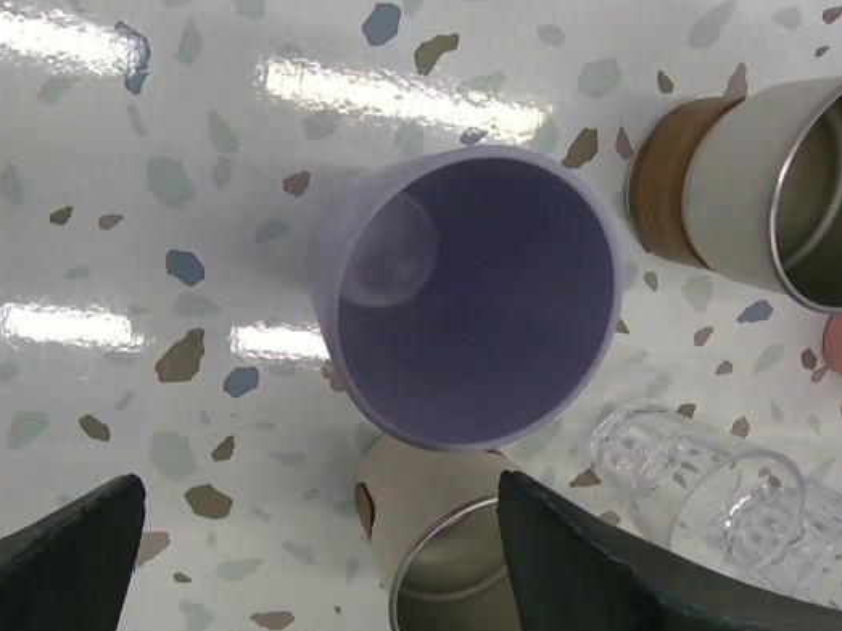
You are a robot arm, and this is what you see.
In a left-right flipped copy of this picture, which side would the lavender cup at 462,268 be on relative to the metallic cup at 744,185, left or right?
Right.
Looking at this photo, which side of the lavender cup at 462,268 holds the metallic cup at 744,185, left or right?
Right.
